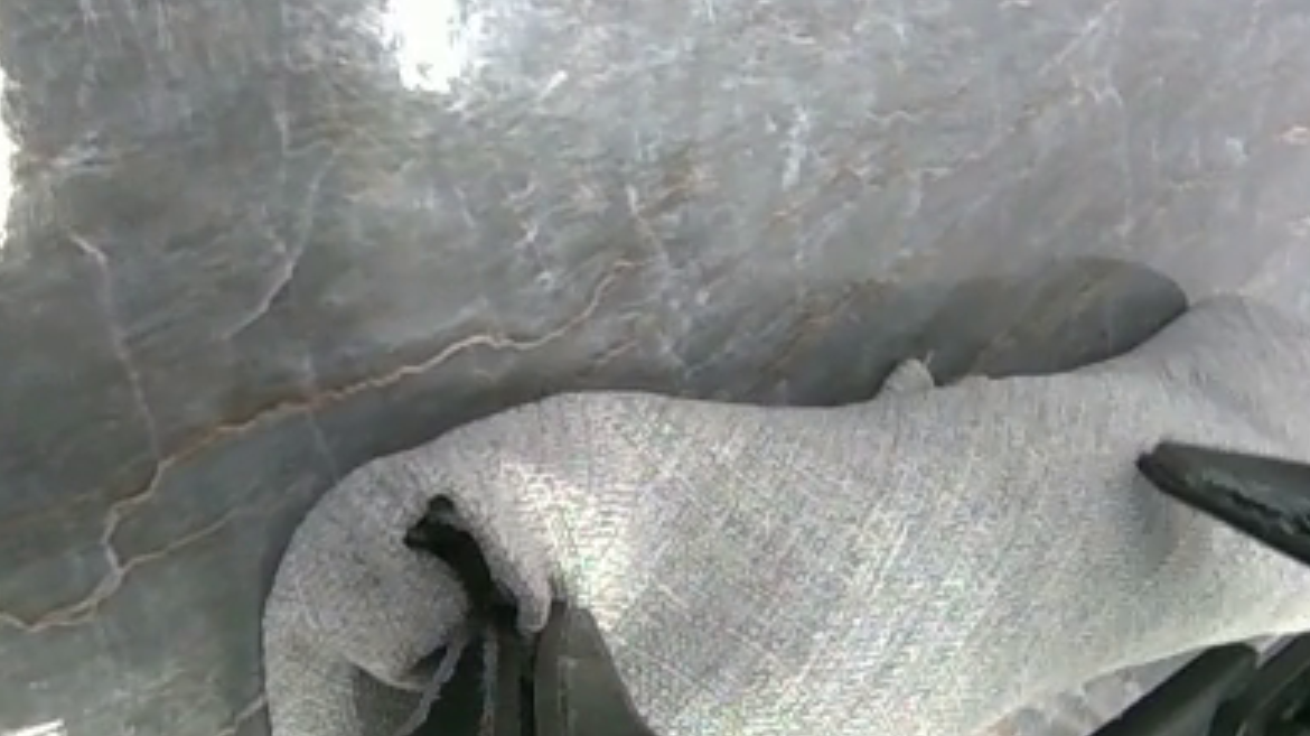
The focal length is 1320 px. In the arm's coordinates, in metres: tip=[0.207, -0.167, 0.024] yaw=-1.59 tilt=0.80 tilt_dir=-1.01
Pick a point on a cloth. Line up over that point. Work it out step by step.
Cloth: pixel (821, 593)
Going straight down, the gripper lands at: (428, 567)
Gap right in the picture: about 0.041 m
Gap up in the picture: about -0.007 m
Picture right, in the arm's axes = (cos(yaw), sin(yaw)) = (cos(-1.59), sin(-1.59)) = (-0.019, -1.000)
Picture up, in the arm's axes = (-sin(yaw), cos(yaw)) = (1.000, -0.019)
Move = gap right * picture right + gap up * picture up = 0.041 * (-0.019, -1.000) + (-0.007) * (1.000, -0.019) = (-0.008, -0.041) m
Goal = tip + move = (0.207, -0.167) + (-0.008, -0.041) = (0.199, -0.208) m
Distance to move = sqrt((-0.008)^2 + (-0.041)^2) = 0.042 m
Lined up already (within 0.02 m)? 0.042 >= 0.02, so no
